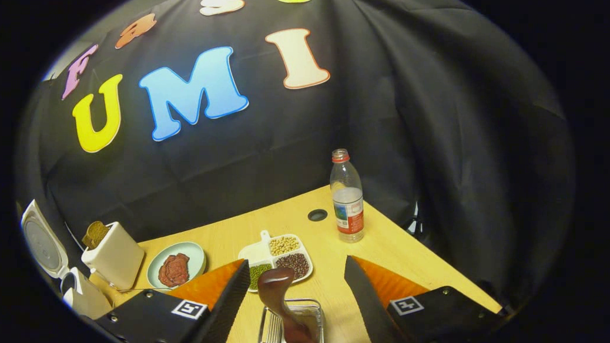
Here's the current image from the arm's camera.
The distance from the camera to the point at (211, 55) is 45.9 cm.
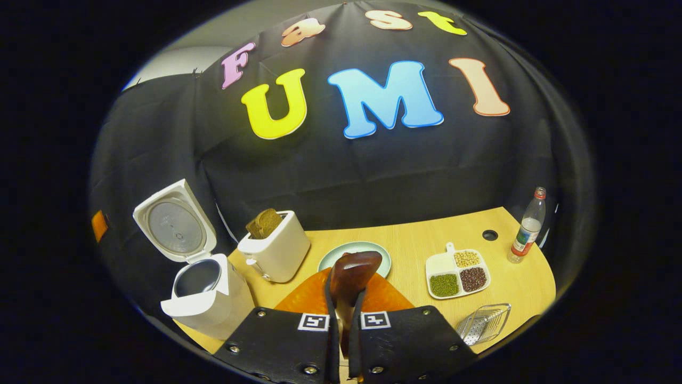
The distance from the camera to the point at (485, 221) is 40.7 cm.
